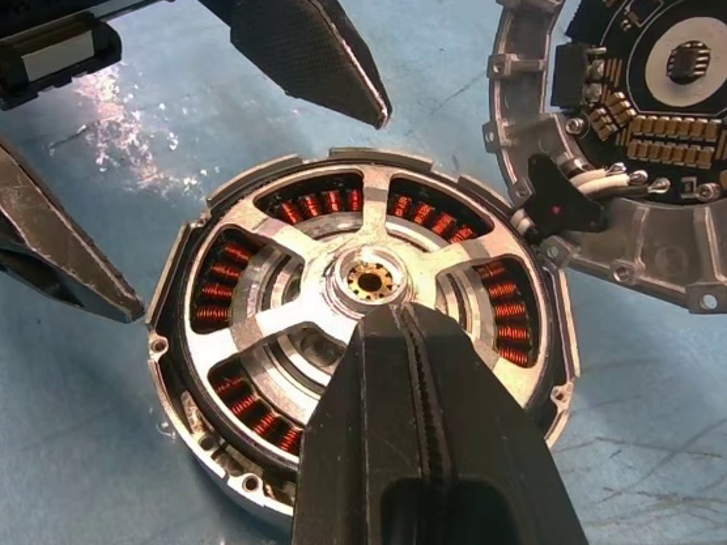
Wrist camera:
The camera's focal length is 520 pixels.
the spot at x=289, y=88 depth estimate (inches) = 5
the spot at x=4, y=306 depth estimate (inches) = 6
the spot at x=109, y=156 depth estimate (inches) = 7
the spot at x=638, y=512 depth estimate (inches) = 5
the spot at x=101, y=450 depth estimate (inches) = 5
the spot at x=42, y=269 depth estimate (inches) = 3
